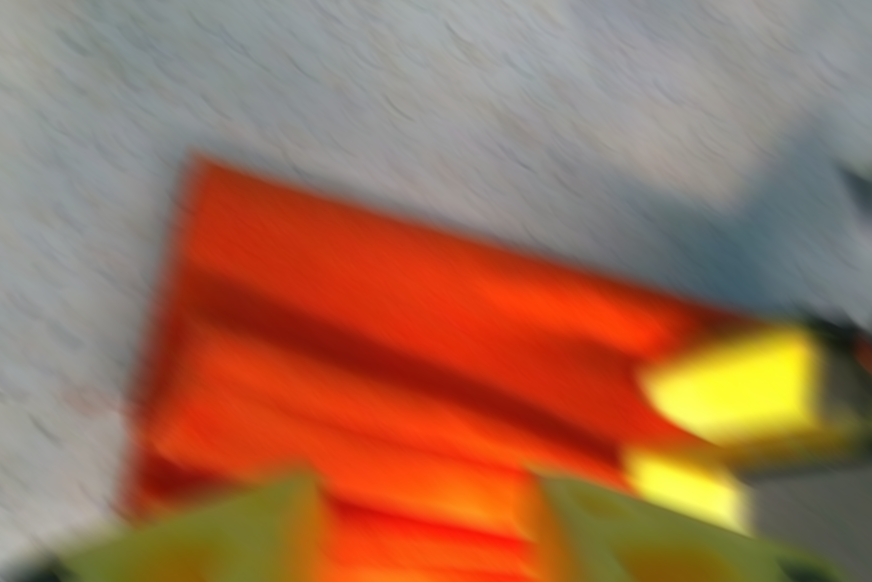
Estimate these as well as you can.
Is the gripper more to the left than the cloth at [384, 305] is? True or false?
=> false
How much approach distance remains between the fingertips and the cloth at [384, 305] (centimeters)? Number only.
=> 11.0
